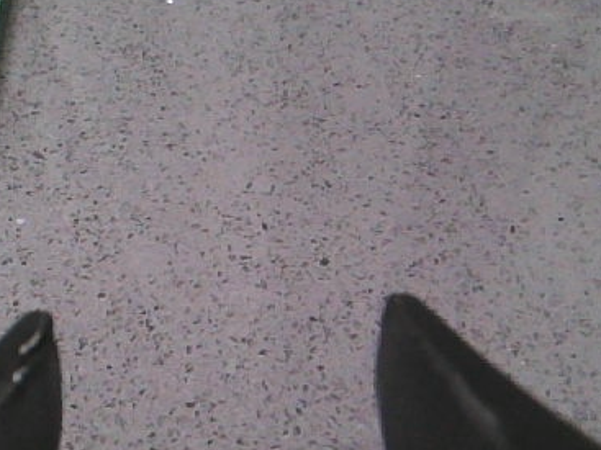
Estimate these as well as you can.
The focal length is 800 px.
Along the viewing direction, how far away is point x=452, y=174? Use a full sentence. The picture puts point x=452, y=174 at a depth of 33.3cm.
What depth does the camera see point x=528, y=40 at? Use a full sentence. In camera coordinates, point x=528, y=40 has a depth of 38.5cm.
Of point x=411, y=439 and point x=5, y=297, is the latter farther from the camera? yes
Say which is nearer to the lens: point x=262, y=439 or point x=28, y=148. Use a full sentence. Measured from the camera, the closer of point x=262, y=439 and point x=28, y=148 is point x=262, y=439.
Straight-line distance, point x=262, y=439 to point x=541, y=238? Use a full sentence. The distance from point x=262, y=439 to point x=541, y=238 is 13.1cm.
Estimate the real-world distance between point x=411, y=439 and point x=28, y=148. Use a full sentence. From point x=411, y=439 to point x=28, y=148 it is 26.2cm.
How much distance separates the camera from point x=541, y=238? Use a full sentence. In camera coordinates, point x=541, y=238 has a depth of 31.8cm.
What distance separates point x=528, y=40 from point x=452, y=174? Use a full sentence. Point x=452, y=174 lies at a distance from point x=528, y=40 of about 9.5cm.
